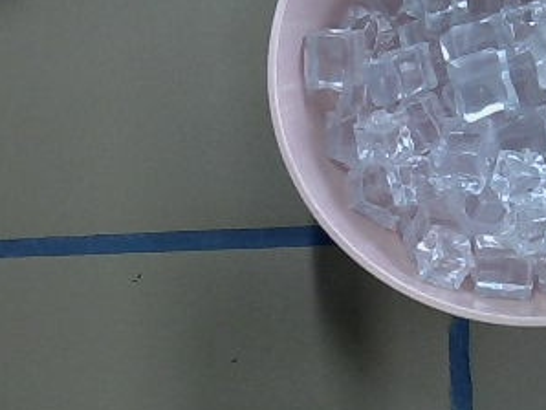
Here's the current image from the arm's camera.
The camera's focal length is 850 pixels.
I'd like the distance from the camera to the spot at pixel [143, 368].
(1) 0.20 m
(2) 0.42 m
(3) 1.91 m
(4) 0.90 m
2

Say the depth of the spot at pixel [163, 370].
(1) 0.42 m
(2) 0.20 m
1

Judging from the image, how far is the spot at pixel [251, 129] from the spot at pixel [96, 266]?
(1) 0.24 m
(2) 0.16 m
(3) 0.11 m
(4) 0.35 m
3

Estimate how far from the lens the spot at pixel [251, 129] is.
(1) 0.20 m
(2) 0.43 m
2

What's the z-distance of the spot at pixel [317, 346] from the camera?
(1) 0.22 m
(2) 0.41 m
2

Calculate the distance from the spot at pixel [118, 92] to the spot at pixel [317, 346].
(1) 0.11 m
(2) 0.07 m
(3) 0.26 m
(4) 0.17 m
4

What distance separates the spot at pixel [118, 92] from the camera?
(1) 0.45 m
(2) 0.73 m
1

